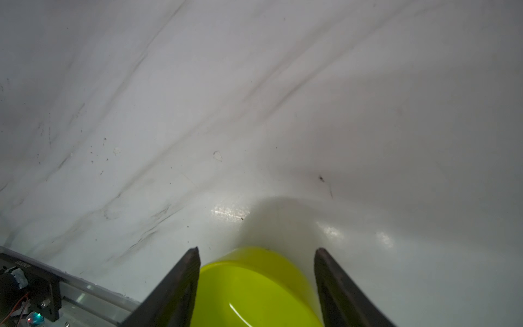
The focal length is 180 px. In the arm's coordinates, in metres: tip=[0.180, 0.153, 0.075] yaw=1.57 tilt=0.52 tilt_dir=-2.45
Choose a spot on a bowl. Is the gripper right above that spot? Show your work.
Bowl: at (255, 289)
Spot straight below the gripper: (282, 217)
Error right in the image ≈ -0.021 m
Error up in the image ≈ -0.061 m
Image right, in the arm's axes = (cos(yaw), sin(yaw)) = (cos(1.57), sin(1.57)) = (0.001, 1.000)
Image up, in the arm's axes = (-sin(yaw), cos(yaw)) = (-1.000, 0.001)
Move = error right * image right + error up * image up = -0.021 * (0.001, 1.000) + (-0.061) * (-1.000, 0.001) = (0.061, -0.021) m
Target = tip + move = (0.180, 0.153) + (0.061, -0.021) = (0.241, 0.132) m
Length of the move = sqrt(0.061^2 + (-0.021)^2) = 0.065 m
Lined up (within 0.02 m)? 0.065 >= 0.02, so no
